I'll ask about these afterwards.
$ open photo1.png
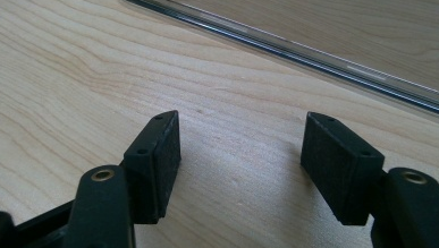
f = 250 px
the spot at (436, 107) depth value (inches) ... 4.6
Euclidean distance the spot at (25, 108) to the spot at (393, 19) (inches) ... 8.3
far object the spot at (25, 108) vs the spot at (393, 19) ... spot at (393, 19)
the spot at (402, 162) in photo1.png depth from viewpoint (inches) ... 4.1
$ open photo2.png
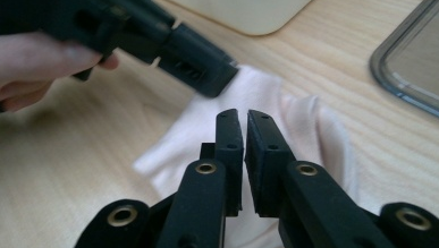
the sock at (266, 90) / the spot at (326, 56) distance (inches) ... 3.2
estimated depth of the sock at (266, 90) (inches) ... 4.9
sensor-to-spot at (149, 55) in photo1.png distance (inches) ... 5.4
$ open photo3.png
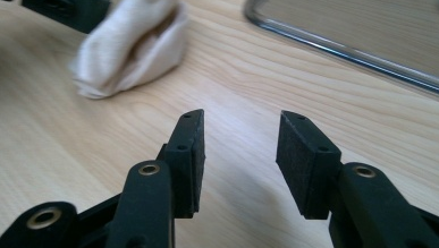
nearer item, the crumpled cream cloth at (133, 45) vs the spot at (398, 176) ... spot at (398, 176)
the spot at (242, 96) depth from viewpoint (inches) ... 6.1
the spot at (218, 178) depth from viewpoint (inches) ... 5.0
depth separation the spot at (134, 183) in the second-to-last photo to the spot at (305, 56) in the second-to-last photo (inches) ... 1.4
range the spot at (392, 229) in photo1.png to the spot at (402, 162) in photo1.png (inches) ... 2.3
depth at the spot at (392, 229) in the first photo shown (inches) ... 2.4
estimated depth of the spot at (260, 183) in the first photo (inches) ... 4.0
